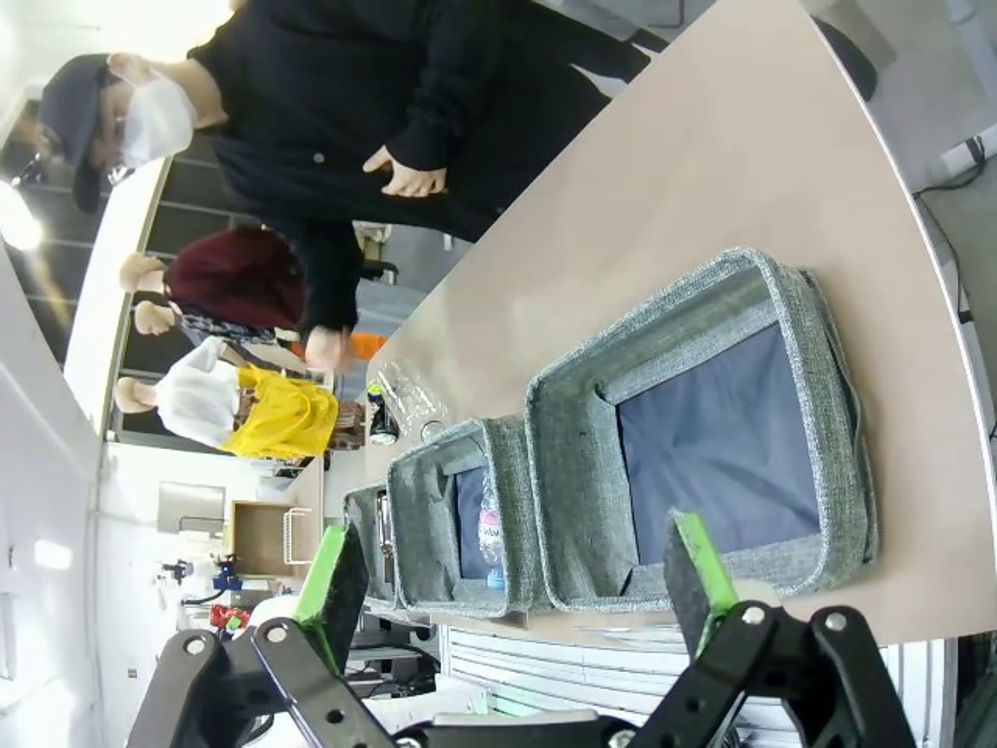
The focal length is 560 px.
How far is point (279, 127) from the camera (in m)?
0.723
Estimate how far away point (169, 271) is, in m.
1.915
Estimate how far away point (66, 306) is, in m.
4.489
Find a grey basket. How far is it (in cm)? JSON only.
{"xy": [493, 444], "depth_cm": 60.0}
